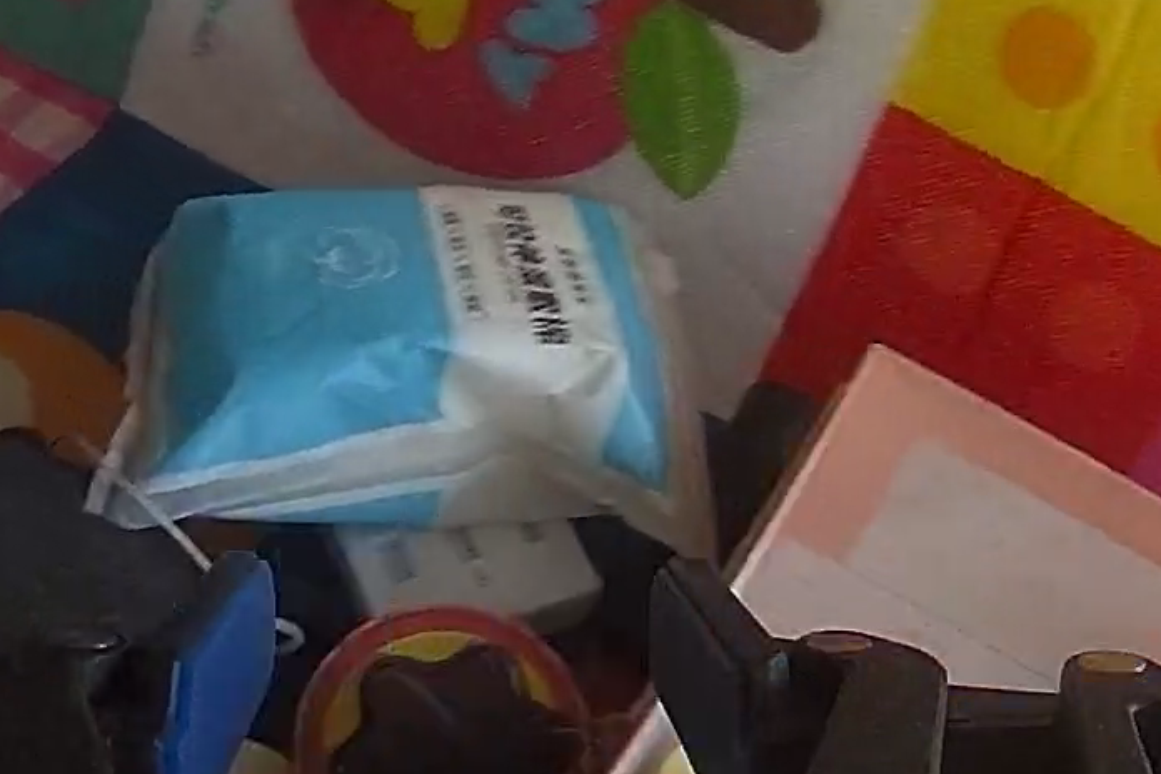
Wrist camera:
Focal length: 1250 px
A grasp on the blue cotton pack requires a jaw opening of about 2.7 inches.
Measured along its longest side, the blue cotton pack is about 4.4 inches.
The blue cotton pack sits 9.0 inches from the camera.
